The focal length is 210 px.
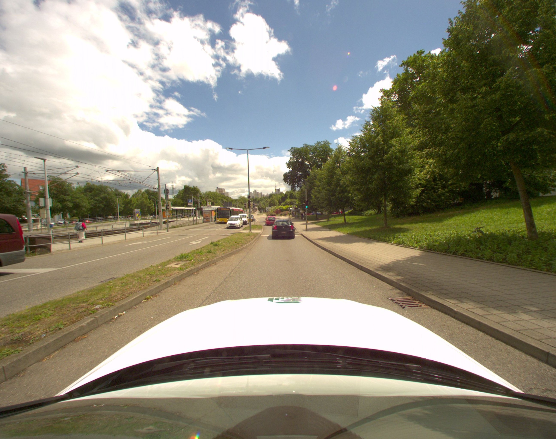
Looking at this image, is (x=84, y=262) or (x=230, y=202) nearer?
(x=84, y=262)

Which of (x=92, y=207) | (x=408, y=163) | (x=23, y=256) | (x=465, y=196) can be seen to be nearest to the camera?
(x=23, y=256)

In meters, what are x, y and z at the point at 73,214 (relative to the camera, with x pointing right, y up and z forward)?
(-32.90, 0.67, 32.86)

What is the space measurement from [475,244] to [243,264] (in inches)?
320

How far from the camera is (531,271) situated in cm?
474

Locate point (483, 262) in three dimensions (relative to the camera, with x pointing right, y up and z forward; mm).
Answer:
(5617, -1205, 5797)

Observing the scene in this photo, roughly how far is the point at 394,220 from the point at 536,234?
13.2 m

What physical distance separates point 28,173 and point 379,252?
1338 inches

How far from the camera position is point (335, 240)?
1251 centimetres

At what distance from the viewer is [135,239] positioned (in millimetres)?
15330

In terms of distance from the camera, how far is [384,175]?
14.5 meters

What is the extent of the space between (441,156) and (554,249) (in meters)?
3.89

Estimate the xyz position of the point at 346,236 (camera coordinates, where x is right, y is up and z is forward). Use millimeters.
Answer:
(4441, -1234, 14269)

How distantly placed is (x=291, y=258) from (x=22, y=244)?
8447mm

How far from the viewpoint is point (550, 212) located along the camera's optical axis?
33.6ft

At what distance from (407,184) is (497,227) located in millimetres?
5595

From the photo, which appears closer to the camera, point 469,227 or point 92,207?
point 469,227

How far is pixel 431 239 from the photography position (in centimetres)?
867

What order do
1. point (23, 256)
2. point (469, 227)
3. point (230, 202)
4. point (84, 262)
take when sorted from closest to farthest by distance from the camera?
point (23, 256) → point (84, 262) → point (469, 227) → point (230, 202)

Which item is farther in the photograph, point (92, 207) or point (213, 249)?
point (92, 207)

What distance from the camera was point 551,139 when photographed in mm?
5731

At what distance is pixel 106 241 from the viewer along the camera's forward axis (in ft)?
47.0

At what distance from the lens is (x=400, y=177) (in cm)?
1307
